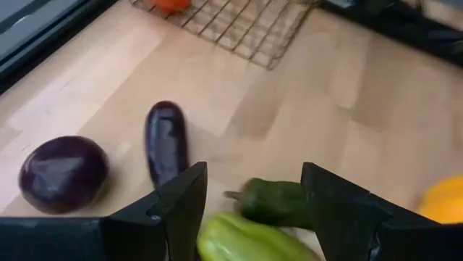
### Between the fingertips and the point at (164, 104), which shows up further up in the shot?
the point at (164, 104)

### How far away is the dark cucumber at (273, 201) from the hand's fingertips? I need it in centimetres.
approx. 12.3 cm

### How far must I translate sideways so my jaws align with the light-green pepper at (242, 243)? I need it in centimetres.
0.3 cm left

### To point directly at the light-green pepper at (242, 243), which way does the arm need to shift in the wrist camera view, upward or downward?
down

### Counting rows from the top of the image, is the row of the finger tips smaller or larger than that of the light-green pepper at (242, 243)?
smaller

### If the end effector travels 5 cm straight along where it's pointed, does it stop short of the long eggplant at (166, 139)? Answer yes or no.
yes

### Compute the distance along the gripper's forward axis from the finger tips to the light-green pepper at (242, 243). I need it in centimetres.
approx. 5.0 cm

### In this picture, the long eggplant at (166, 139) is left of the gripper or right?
left

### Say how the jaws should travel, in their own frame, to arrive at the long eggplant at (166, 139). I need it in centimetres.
7.6 cm left, 2.9 cm down and 11.5 cm forward

